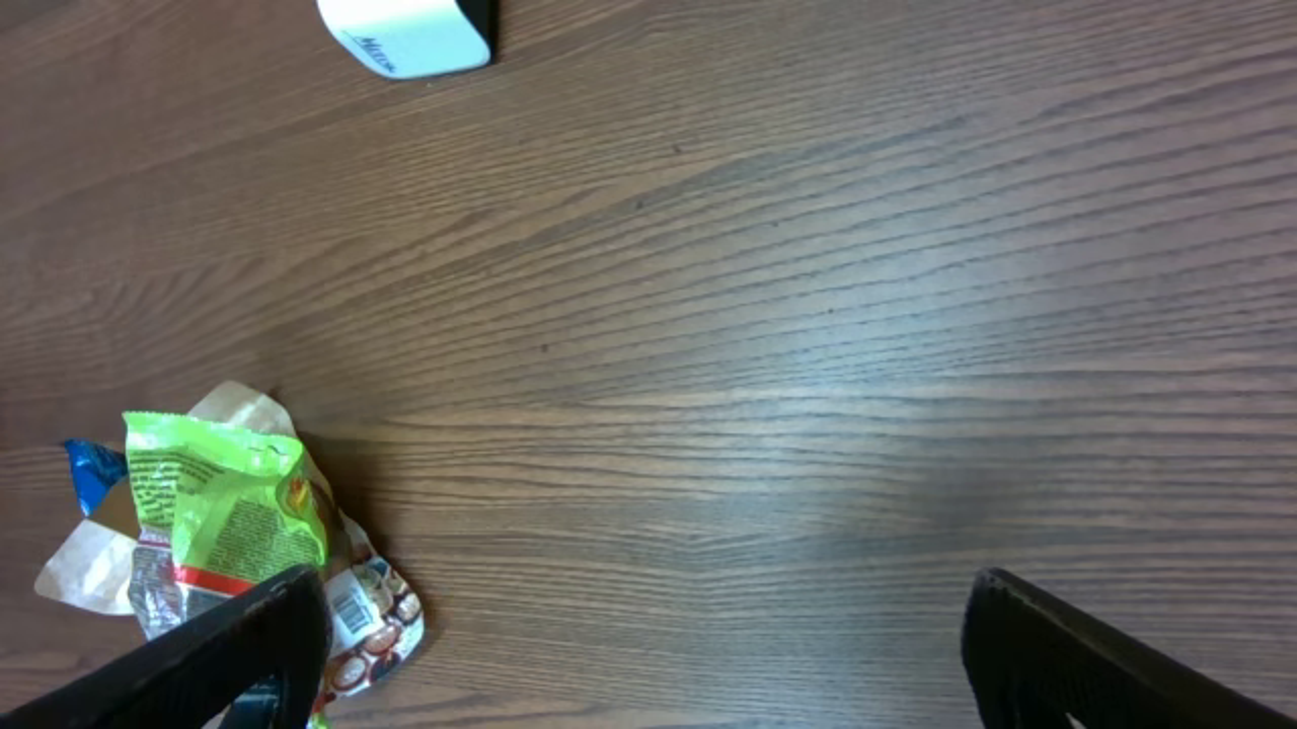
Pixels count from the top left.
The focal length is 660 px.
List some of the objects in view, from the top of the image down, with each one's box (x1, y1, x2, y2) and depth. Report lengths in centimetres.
brown snack wrapper: [128, 383, 426, 711], 38.0 cm
green snack wrapper: [124, 413, 328, 595], 34.6 cm
blue wrapper: [65, 439, 128, 516], 44.7 cm
brown snack wrapper: [34, 480, 140, 616], 38.3 cm

